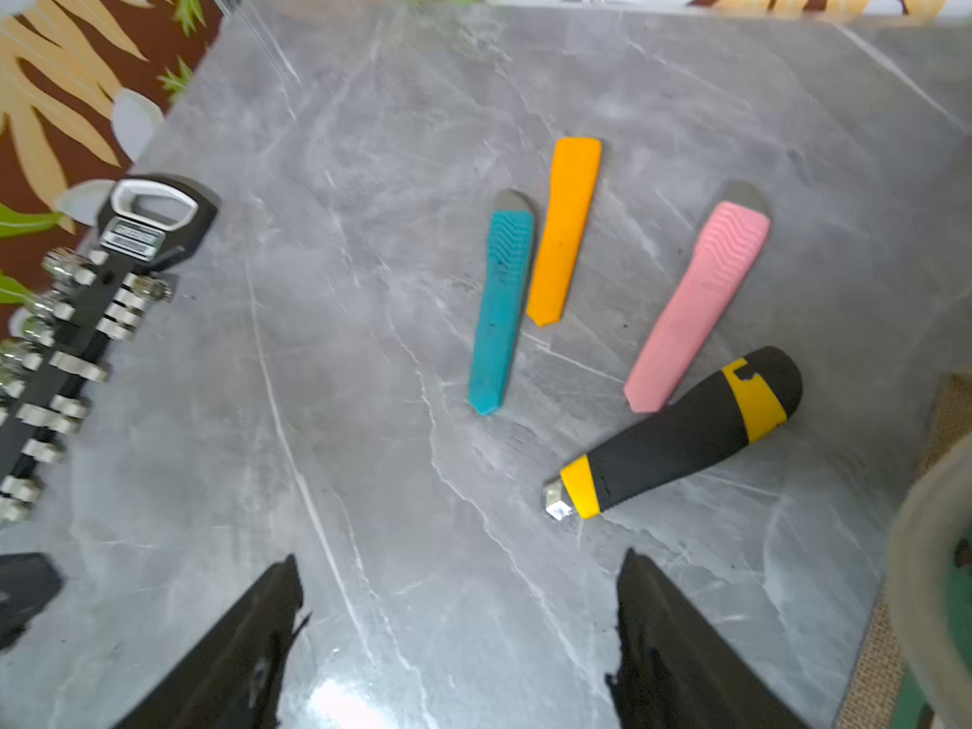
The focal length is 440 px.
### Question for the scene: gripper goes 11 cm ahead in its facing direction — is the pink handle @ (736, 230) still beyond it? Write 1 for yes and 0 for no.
1

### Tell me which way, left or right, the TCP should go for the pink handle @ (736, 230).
Pretty sure it's right.

